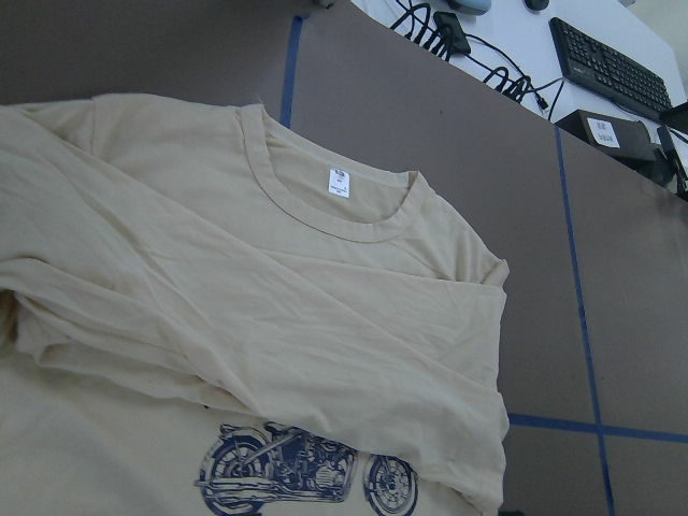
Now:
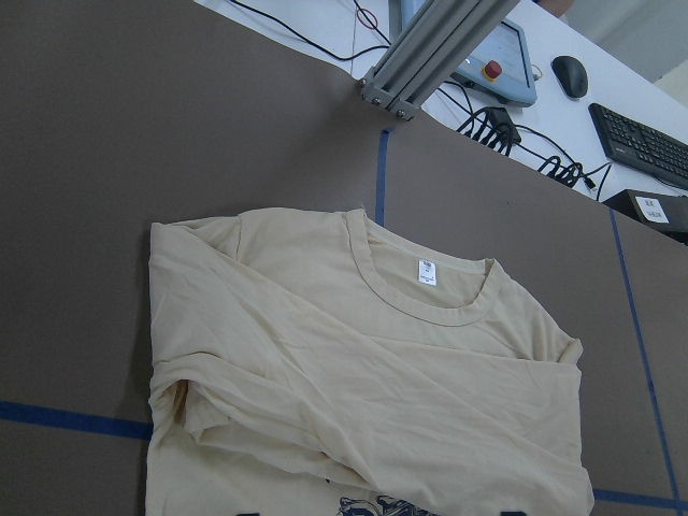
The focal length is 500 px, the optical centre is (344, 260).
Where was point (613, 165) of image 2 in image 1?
[567, 83]
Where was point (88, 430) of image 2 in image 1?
out of view
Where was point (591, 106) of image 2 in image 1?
[552, 21]
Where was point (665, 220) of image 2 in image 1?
[617, 145]
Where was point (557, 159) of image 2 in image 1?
[504, 71]
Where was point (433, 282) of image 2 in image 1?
[346, 193]
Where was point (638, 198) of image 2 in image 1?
[589, 119]
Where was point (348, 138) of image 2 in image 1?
[252, 22]
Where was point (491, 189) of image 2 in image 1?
[424, 95]
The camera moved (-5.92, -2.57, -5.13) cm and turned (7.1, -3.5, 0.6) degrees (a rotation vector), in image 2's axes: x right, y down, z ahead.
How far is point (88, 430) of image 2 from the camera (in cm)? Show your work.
Match in image 1: out of view, so can't triangulate
Depth by eye ≈ 30.1 cm
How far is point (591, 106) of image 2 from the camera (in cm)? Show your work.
Match in image 1: (552, 21)
Lens distortion: small
With the camera's turn undone = (552, 21) rotated by (-7.1, 3.5, -0.6) degrees = (575, 86)
Disparity in y = 86 − 106 = -20 px
Pixels from centre = 86 − 260 = -174 px
Depth = (focal length × move down − pixels from centre × move ahead) / disparity = (500 × (-2.57) − (-174) × (-5.13)) / (-20) = (-1285 − 892.62) / (-20) = -2177.62 / (-20) = 108.9 cm
